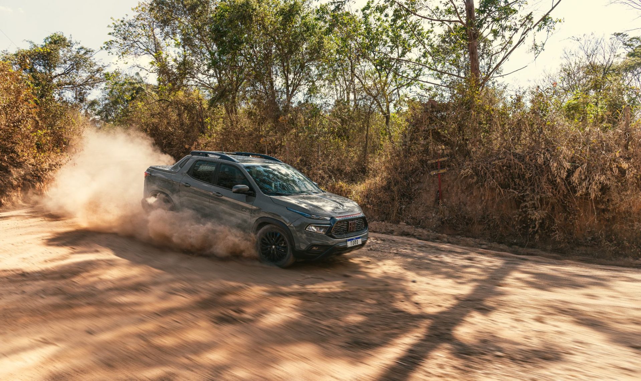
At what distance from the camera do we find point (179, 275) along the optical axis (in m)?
5.57

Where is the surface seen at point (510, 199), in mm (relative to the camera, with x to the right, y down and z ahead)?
(5759, 283, 11242)

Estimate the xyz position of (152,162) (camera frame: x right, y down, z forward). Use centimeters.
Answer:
(-911, -154, 2011)

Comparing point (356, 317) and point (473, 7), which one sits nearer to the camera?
point (356, 317)

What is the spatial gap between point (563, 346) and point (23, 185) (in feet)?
58.0

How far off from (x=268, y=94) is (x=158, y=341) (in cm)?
1841

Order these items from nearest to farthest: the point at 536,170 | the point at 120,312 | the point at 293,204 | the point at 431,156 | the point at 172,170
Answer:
the point at 120,312
the point at 293,204
the point at 172,170
the point at 536,170
the point at 431,156

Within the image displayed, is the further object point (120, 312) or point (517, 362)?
point (120, 312)

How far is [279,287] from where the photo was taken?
5316 millimetres

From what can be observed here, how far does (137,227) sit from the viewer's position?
324 inches

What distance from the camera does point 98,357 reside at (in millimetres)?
3047

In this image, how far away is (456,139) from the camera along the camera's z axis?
12797mm

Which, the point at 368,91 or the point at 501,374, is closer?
the point at 501,374

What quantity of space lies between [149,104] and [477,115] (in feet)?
73.6

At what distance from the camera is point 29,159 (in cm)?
1496

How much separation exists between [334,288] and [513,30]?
1364 centimetres

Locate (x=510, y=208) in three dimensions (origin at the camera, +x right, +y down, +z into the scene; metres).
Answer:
(5.79, 0.54, 11.29)

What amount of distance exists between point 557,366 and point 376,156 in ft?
45.0

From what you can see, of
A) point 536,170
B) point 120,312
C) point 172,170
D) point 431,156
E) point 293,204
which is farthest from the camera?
point 431,156

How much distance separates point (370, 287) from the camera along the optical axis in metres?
5.57

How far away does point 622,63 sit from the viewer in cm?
2633

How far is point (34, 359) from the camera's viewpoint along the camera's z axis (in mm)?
2982

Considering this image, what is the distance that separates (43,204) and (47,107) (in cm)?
991
